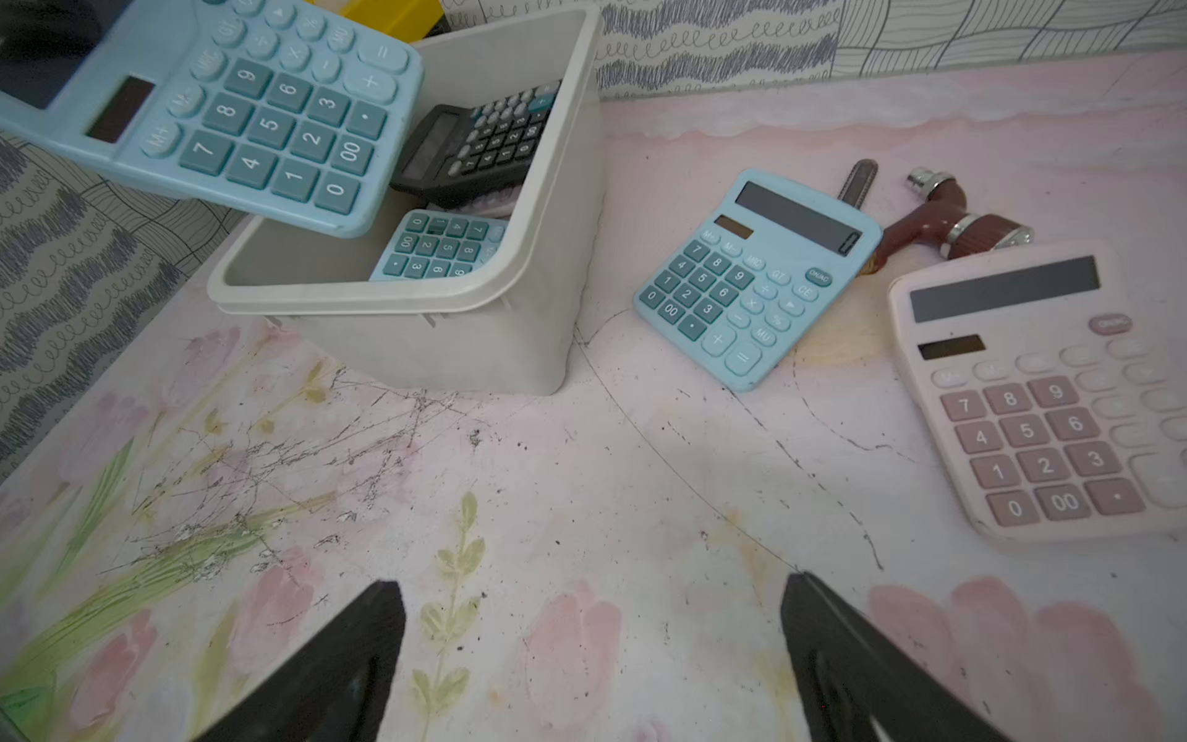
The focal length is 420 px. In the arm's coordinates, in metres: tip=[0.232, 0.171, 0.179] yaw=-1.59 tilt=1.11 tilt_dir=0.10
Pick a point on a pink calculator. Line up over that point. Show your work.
Pink calculator: pixel (1040, 397)
Going straight down, the gripper lands at: (661, 651)
Offset right in the picture ≈ 0.217 m
Offset up in the picture ≈ 0.104 m
Picture right, in the arm's axes = (cos(yaw), sin(yaw)) = (cos(-1.59), sin(-1.59)) = (-0.019, -1.000)
Picture up, in the arm's axes = (-sin(yaw), cos(yaw)) = (1.000, -0.019)
Move = offset right × picture right + offset up × picture up = 0.217 × (-0.019, -1.000) + 0.104 × (1.000, -0.019) = (0.100, -0.219) m
New position = tip + move = (0.232, 0.171) + (0.100, -0.219) = (0.332, -0.048) m
Distance to move = √(0.100² + (-0.219)²) = 0.241 m
Lined up before moving (within 0.02 m)? 0.241 ≥ 0.02, so no
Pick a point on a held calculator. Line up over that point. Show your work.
Held calculator: pixel (257, 109)
Going straight down, the gripper lands at: (661, 651)
Offset right in the picture ≈ -0.151 m
Offset up in the picture ≈ 0.191 m
Picture right, in the arm's axes = (cos(yaw), sin(yaw)) = (cos(-1.59), sin(-1.59)) = (-0.019, -1.000)
Picture up, in the arm's axes = (-sin(yaw), cos(yaw)) = (1.000, -0.019)
Move = offset right × picture right + offset up × picture up = -0.151 × (-0.019, -1.000) + 0.191 × (1.000, -0.019) = (0.194, 0.147) m
New position = tip + move = (0.232, 0.171) + (0.194, 0.147) = (0.426, 0.318) m
Distance to move = √(0.194² + 0.147²) = 0.243 m
Lined up before moving (within 0.02 m)? 0.243 ≥ 0.02, so no
